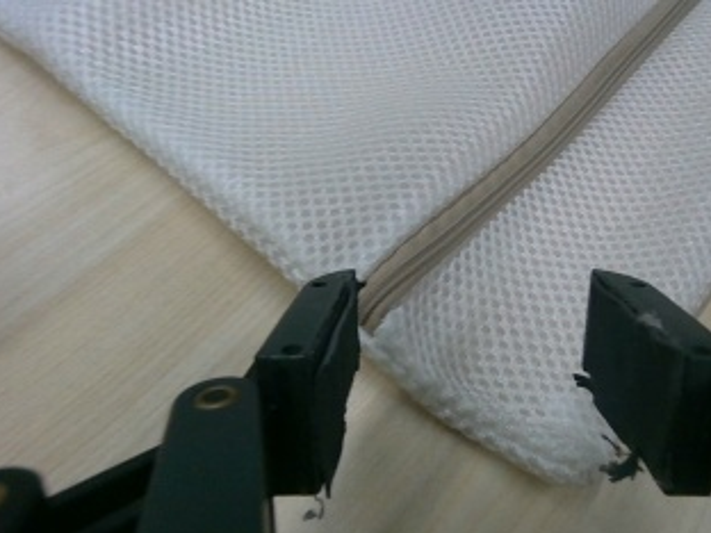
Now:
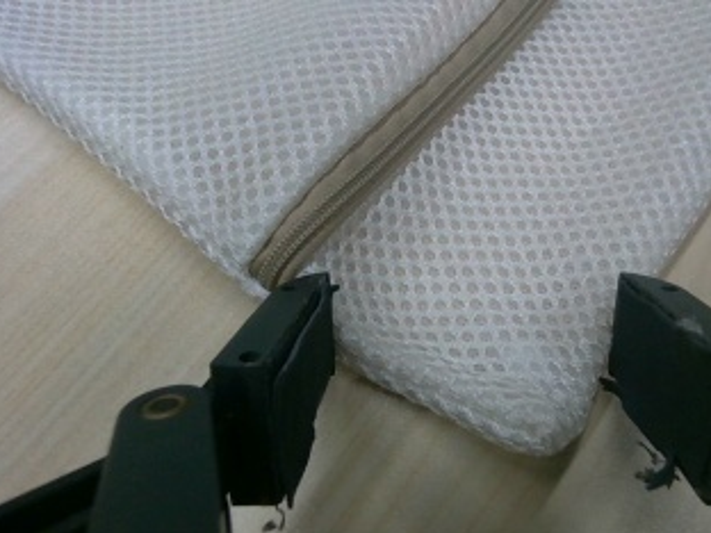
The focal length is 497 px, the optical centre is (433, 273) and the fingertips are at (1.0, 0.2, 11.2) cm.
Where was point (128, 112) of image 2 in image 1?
[250, 177]
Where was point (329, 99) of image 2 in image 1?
[416, 179]
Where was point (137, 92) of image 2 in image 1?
[257, 162]
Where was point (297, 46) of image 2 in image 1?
[389, 139]
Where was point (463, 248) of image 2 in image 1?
[511, 312]
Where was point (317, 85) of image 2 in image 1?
[407, 168]
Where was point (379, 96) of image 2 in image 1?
[455, 182]
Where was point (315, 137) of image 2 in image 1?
[406, 206]
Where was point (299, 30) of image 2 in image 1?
[391, 127]
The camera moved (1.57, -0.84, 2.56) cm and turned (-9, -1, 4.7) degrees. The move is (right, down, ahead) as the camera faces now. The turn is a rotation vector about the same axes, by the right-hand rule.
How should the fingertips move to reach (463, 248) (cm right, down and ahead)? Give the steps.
Match in image 1: (511, 312)
Lens distortion: small
Corrected for the turn = (511, 312) rotated by (9, 1, -4.7) degrees = (520, 227)
Shift in x = 520 - 463 = 57 px
Pixels from centre = 520 - 433 = 87 px
Depth = (focal length · move right - pixels from centre · move ahead) / shift = (497 · 1.57 - 87 · 2.56) / 57 = (780.29 - 222.72) / 57 = 557.57 / 57 = 9.8 cm
Right of the camera = (x - centre x) · depth / focal length = (463 - 433) · 9.8 / 497 = 0.6 cm
Down from the camera = (y - centre y) · depth / focal length = (248 - 273) · 9.8 / 497 = -0.5 cm
Offset = (right, down, depth) - fingertips = (0.6, -0.5, 9.8) - (1.0, 0.2, 11.2) = (-0.4, -0.7, -1.4) cm
Would the fingertips close on that exact spot? maybe
